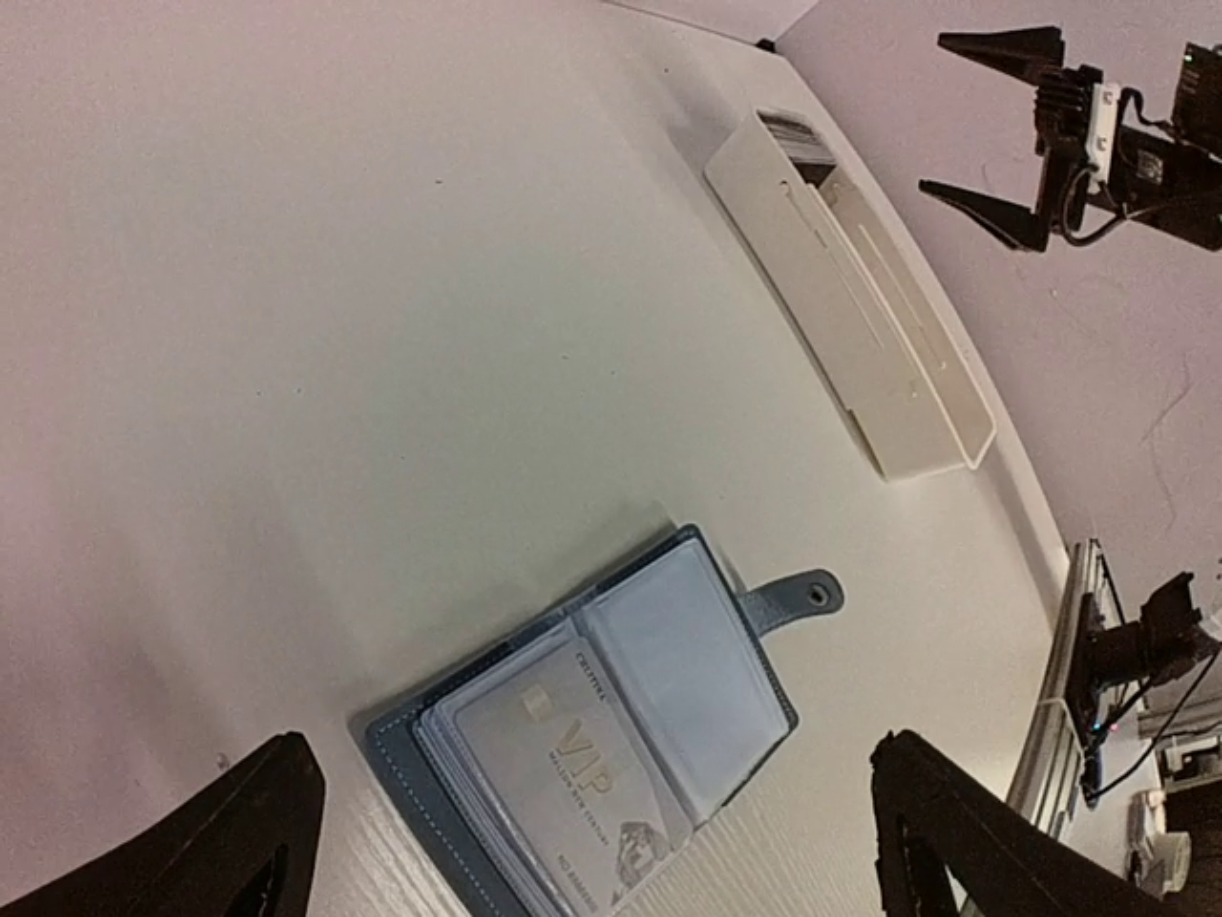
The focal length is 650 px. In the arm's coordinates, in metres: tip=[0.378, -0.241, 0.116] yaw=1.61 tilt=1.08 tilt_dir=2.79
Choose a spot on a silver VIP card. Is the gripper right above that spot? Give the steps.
Silver VIP card: pixel (564, 765)
Going straight down, the gripper lands at: (394, 774)
Error right in the picture ≈ 0.054 m
Error up in the picture ≈ 0.006 m
Picture right, in the arm's axes = (cos(yaw), sin(yaw)) = (cos(1.61), sin(1.61)) = (-0.039, 0.999)
Picture up, in the arm's axes = (-sin(yaw), cos(yaw)) = (-0.999, -0.039)
Move = error right × picture right + error up × picture up = 0.054 × (-0.039, 0.999) + 0.006 × (-0.999, -0.039) = (-0.008, 0.054) m
Goal = tip + move = (0.378, -0.241) + (-0.008, 0.054) = (0.370, -0.187) m
Length of the move = √((-0.008)² + 0.054²) = 0.055 m
Lined up (within 0.02 m)? 0.055 ≥ 0.02, so no
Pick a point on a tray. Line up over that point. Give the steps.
Tray: pixel (869, 335)
Going straight down, the gripper lands at: (394, 774)
Error right in the picture ≈ 0.244 m
Error up in the picture ≈ 0.242 m
Picture right, in the arm's axes = (cos(yaw), sin(yaw)) = (cos(1.61), sin(1.61)) = (-0.039, 0.999)
Picture up, in the arm's axes = (-sin(yaw), cos(yaw)) = (-0.999, -0.039)
Move = error right × picture right + error up × picture up = 0.244 × (-0.039, 0.999) + 0.242 × (-0.999, -0.039) = (-0.251, 0.234) m
Goal = tip + move = (0.378, -0.241) + (-0.251, 0.234) = (0.127, -0.007) m
Length of the move = √((-0.251)² + 0.234²) = 0.343 m
Lined up before moving (within 0.02 m)? 0.343 ≥ 0.02, so no
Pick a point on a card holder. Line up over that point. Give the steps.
Card holder: pixel (745, 631)
Going straight down, the gripper lands at: (394, 774)
Error right in the picture ≈ 0.135 m
Error up in the picture ≈ 0.059 m
Picture right, in the arm's axes = (cos(yaw), sin(yaw)) = (cos(1.61), sin(1.61)) = (-0.039, 0.999)
Picture up, in the arm's axes = (-sin(yaw), cos(yaw)) = (-0.999, -0.039)
Move = error right × picture right + error up × picture up = 0.135 × (-0.039, 0.999) + 0.059 × (-0.999, -0.039) = (-0.064, 0.133) m
Goal = tip + move = (0.378, -0.241) + (-0.064, 0.133) = (0.314, -0.108) m
Length of the move = √((-0.064)² + 0.133²) = 0.148 m
Lined up before moving (within 0.02 m)? 0.148 ≥ 0.02, so no
